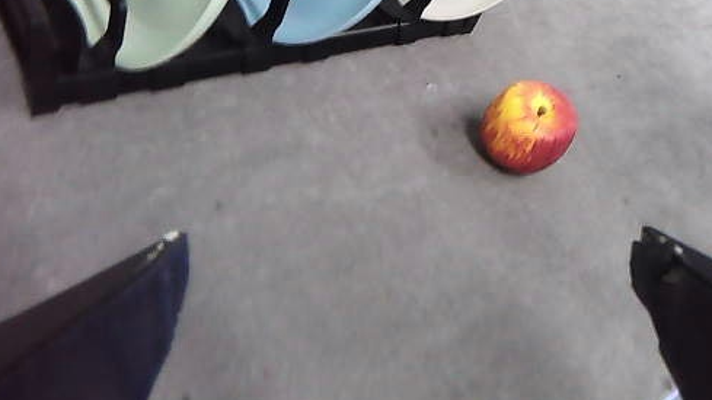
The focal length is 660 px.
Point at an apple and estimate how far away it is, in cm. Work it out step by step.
Location: (530, 121)
Edge pixels: (501, 166), (554, 88)
Apparent size = sqrt((554 - 501)^2 + (166 - 88)^2) = 94 px
Real size ≈ 7.7 cm
Distance = focal length * real size / apparent size = 660 * 7.7 / 94 = 54.1 cm
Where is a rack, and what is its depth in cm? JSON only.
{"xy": [64, 70], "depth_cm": 42.9}
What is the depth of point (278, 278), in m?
0.41
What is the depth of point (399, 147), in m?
0.53
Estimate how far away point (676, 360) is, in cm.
11.8
